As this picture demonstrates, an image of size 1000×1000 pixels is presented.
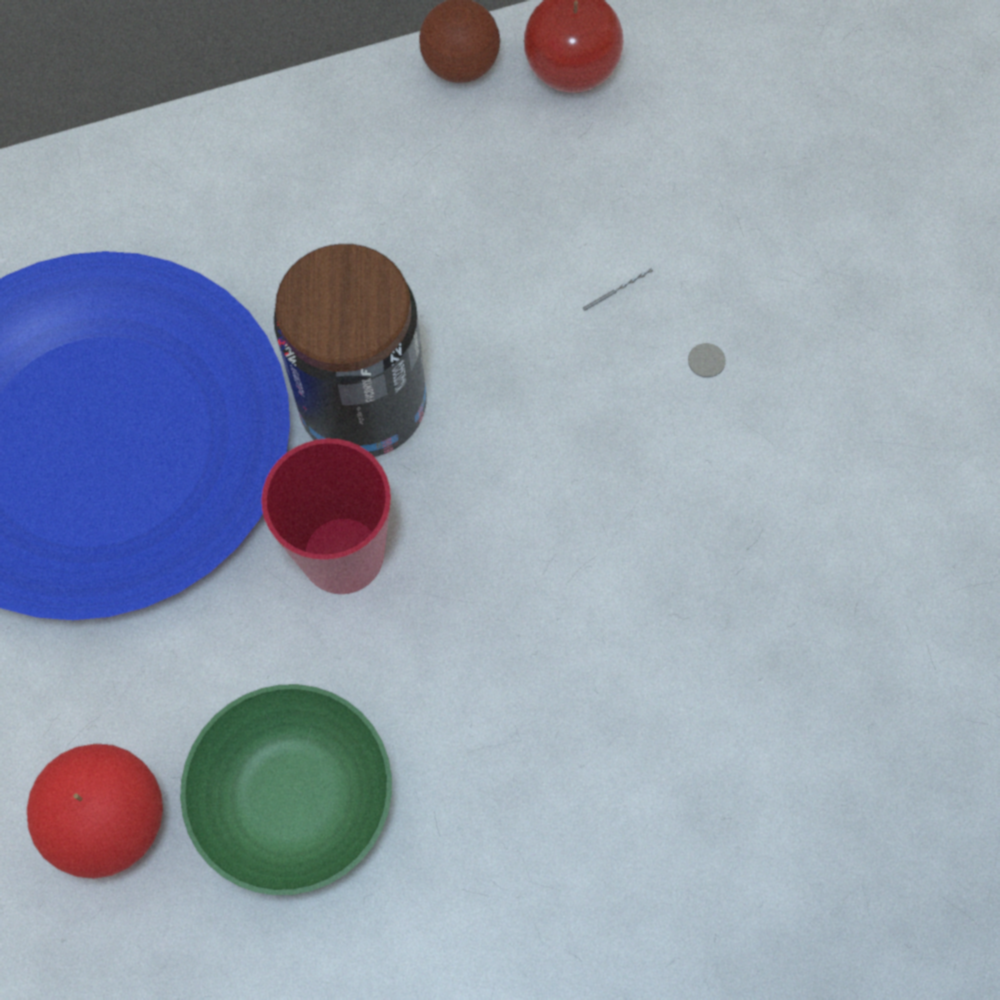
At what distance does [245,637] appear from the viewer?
101.8cm

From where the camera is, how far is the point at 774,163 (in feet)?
3.730

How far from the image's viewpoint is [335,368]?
935mm

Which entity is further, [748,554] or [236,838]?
[748,554]

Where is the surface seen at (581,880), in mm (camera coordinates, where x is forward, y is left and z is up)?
(964, -48, -224)

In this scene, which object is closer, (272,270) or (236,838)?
(236,838)

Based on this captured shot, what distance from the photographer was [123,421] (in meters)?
1.065

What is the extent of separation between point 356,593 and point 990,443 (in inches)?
16.56

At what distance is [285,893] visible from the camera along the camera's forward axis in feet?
3.058

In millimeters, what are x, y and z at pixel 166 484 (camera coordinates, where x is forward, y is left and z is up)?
(1050, 214, 10)

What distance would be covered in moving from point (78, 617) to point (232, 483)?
0.417 feet

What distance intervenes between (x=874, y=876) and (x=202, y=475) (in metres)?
0.483

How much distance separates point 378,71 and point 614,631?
0.443 meters

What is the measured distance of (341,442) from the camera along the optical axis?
3.129 ft

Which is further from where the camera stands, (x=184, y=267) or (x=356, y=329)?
(x=184, y=267)

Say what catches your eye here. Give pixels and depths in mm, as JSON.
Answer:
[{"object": "ball", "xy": [459, 40], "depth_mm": 1113}]

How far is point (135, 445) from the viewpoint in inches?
41.71

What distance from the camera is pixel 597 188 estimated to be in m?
1.130
